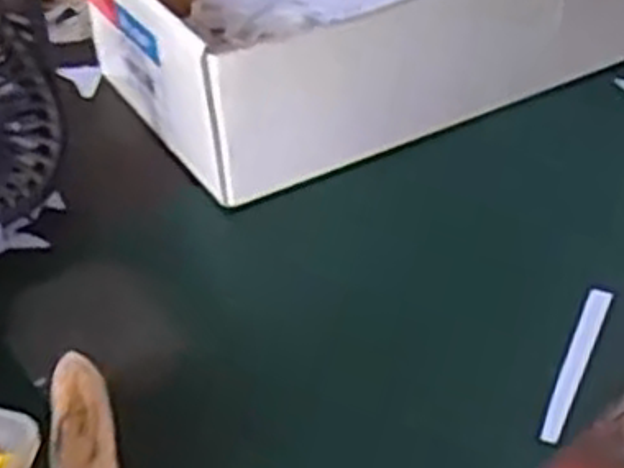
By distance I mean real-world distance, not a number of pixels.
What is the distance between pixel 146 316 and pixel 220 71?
105mm

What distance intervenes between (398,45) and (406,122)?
0.048m

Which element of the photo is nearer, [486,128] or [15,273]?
[15,273]

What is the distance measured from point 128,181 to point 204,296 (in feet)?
0.351

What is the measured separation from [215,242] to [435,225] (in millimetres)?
97

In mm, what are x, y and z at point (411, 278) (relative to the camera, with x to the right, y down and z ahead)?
(41, 18, 453)

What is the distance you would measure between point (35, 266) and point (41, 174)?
0.042m

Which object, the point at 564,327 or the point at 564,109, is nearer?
the point at 564,327

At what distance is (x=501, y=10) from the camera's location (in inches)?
19.91

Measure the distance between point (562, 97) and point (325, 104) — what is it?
13.4 cm

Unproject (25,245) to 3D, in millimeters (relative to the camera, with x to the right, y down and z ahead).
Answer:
(-130, 5, 488)

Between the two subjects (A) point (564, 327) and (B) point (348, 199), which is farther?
(B) point (348, 199)

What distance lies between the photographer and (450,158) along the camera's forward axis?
515 millimetres

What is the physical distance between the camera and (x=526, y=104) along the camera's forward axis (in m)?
0.544

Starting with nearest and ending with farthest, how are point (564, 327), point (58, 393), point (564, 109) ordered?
point (58, 393)
point (564, 327)
point (564, 109)

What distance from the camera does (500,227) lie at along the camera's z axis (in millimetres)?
481

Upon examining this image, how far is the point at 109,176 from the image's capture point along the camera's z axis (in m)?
0.535

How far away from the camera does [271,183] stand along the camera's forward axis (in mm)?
493

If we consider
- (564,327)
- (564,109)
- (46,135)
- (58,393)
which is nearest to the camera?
(58,393)

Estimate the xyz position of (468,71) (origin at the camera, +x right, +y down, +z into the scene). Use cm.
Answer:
(7.5, -7.8, 52.1)

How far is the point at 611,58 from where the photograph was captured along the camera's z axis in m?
0.570

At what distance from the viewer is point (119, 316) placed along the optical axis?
441mm

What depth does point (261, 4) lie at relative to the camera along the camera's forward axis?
580mm
